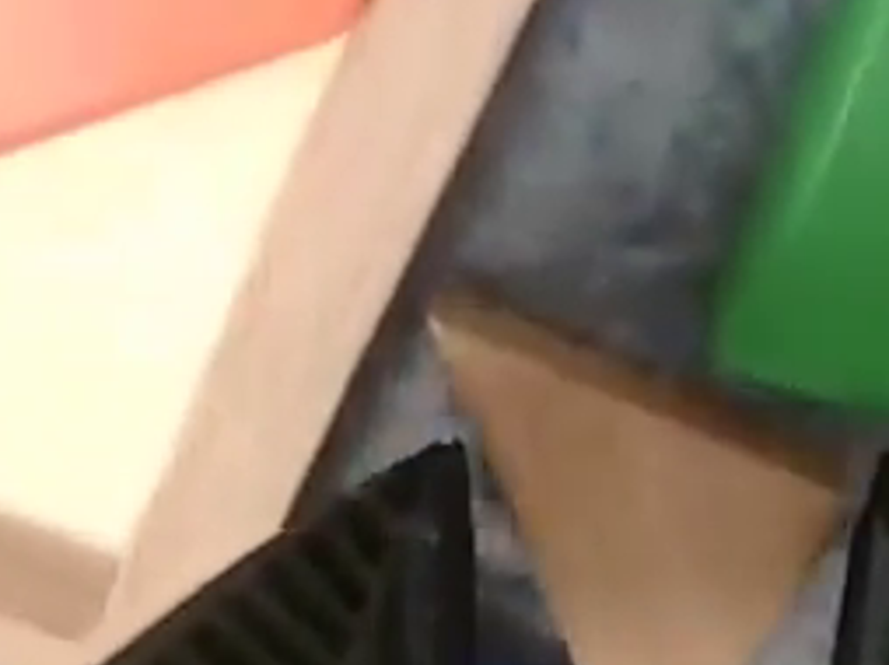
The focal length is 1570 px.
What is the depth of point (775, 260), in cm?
10.8
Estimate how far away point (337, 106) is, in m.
0.103
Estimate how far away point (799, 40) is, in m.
0.110
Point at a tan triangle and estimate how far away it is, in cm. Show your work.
Position in the image: (680, 526)
Opposite edges: (537, 564), (798, 451)
Span in the image = √((798 - 537)² + (564 - 451)²) = 284 px
Real span ≈ 2.1 cm
Distance = focal length · real span / span in the image = 1570 · 2.1 / 284 = 11.6 cm
